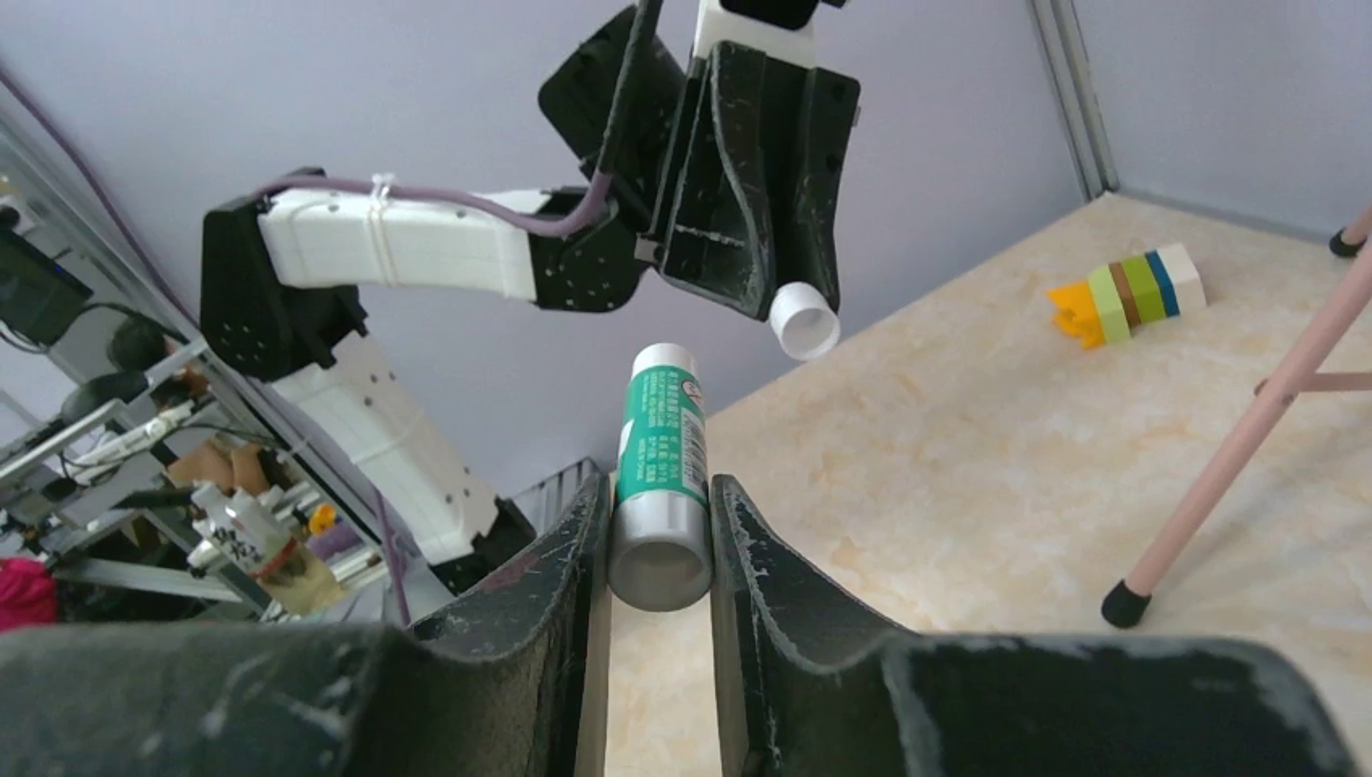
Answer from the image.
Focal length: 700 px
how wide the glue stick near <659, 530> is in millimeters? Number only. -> 18
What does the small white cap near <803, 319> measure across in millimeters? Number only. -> 19
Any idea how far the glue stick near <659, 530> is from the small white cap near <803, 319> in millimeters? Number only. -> 127
